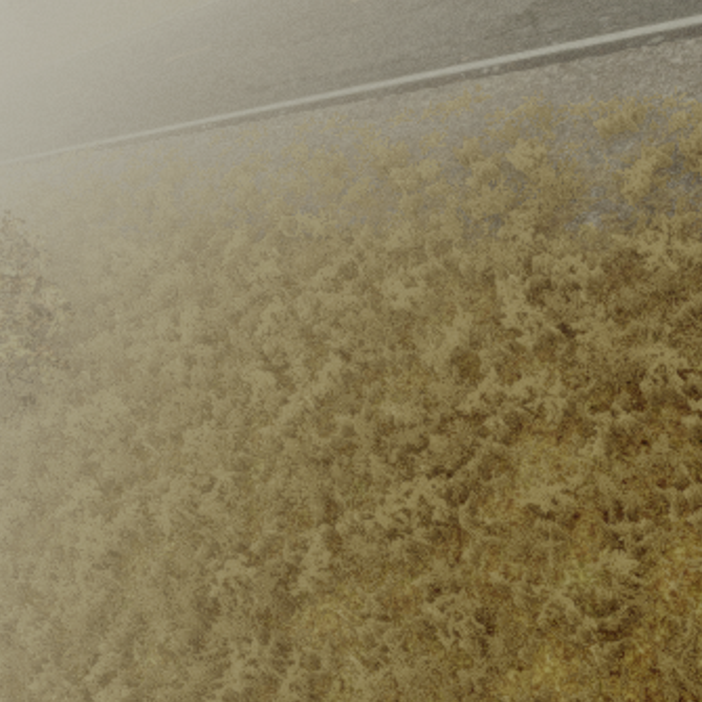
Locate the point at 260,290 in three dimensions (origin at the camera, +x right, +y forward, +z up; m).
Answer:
(-1.53, 10.95, 1.04)

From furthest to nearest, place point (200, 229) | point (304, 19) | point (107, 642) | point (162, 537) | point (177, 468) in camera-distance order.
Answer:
point (304, 19)
point (200, 229)
point (177, 468)
point (162, 537)
point (107, 642)

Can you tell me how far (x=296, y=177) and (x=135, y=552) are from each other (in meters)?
7.04

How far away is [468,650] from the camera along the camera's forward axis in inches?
256

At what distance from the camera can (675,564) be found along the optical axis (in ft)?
21.2

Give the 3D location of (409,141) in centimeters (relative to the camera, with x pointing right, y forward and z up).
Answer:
(98, 1145, 367)

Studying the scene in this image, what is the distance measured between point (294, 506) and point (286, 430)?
1.12m

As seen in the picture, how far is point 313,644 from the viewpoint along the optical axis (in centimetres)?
748

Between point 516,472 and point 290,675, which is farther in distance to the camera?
point 516,472

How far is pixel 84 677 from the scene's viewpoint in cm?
805

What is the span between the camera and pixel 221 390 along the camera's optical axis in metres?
10.3

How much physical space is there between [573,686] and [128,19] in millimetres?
28785

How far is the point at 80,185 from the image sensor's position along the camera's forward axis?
16.3 m

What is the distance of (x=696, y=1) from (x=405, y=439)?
7753 mm

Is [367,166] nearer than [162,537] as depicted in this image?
No

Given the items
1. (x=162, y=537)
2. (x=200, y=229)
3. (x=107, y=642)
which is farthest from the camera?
(x=200, y=229)

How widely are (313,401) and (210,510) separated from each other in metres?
1.84

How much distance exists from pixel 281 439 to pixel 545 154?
5352 mm

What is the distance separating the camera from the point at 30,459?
11.1 meters

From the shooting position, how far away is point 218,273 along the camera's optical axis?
11.1 m

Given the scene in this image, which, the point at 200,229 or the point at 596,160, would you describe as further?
the point at 200,229

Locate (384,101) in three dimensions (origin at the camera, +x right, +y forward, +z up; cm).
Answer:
(62, 1254, 483)

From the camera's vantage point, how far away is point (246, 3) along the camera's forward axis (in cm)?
1945
